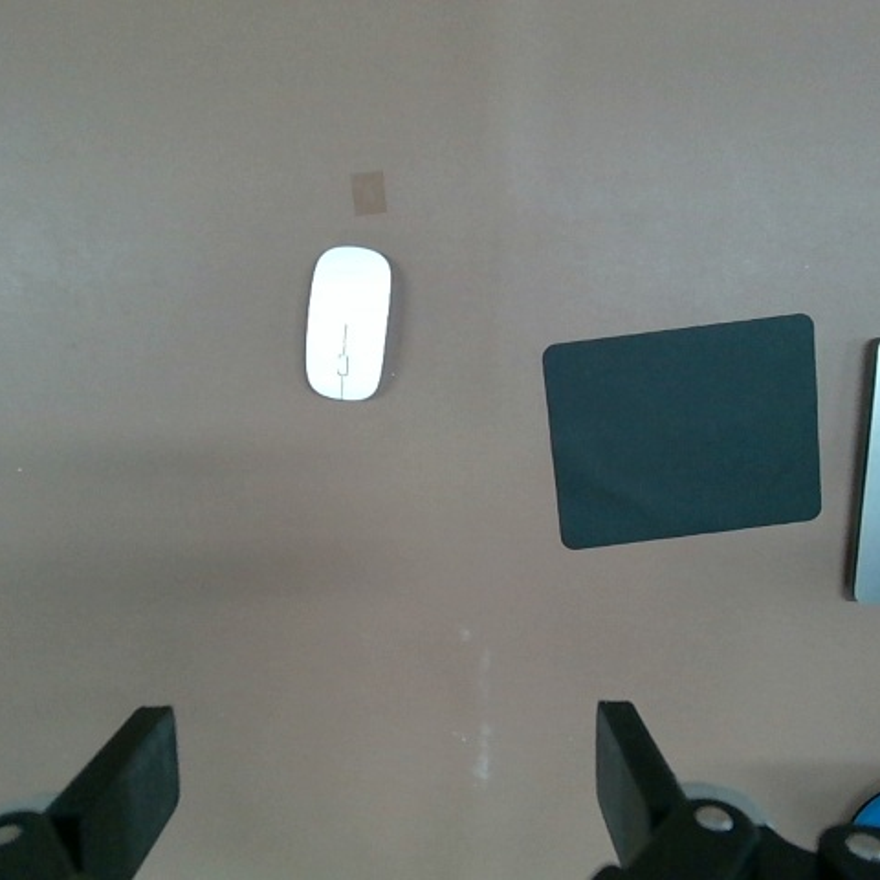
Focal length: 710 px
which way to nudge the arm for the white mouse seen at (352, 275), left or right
Left!

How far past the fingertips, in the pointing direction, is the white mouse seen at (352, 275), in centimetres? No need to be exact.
The white mouse seen at (352, 275): 37 centimetres.

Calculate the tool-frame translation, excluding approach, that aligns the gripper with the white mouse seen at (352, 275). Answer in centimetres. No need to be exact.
It's 5 centimetres to the left and 16 centimetres up in the gripper's frame.

